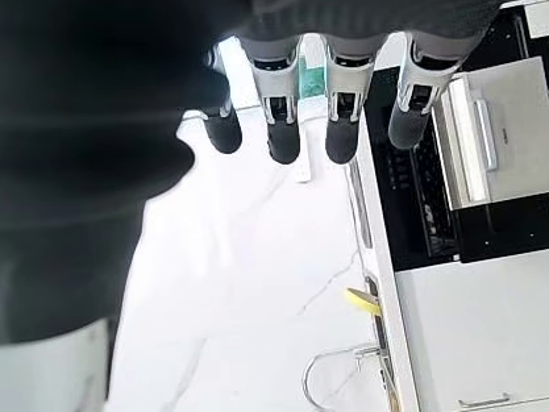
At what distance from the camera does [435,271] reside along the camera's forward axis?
3.286 feet

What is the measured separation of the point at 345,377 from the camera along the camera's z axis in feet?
4.781

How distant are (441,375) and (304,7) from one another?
110.1 cm

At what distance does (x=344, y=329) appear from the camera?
1462 millimetres

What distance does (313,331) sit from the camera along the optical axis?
1478 mm

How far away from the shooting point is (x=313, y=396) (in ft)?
4.824

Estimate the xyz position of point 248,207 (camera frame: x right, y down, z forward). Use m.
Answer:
(-0.094, 0.011, 1.529)

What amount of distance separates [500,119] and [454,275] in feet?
1.328

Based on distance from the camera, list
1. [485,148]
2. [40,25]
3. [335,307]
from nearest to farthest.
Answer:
[40,25] → [485,148] → [335,307]

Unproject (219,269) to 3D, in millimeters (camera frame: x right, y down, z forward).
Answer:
(-200, 238, 1536)

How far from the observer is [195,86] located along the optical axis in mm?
66

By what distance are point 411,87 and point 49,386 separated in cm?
13.9

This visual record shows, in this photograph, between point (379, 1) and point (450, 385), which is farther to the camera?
point (450, 385)

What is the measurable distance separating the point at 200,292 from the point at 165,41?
1546mm

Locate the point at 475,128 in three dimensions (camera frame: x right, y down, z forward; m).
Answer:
(0.391, -0.148, 0.780)

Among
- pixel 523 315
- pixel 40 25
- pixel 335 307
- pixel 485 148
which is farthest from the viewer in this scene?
pixel 335 307

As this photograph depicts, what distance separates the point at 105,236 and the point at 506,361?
114.5cm

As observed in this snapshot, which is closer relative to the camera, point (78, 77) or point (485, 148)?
point (78, 77)

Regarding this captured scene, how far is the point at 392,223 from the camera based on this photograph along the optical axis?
102.1 cm

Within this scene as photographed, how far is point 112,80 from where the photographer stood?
0.054m

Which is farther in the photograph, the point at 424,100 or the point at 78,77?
the point at 424,100

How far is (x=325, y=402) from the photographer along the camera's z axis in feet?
4.802

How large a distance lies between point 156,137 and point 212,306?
1533 millimetres
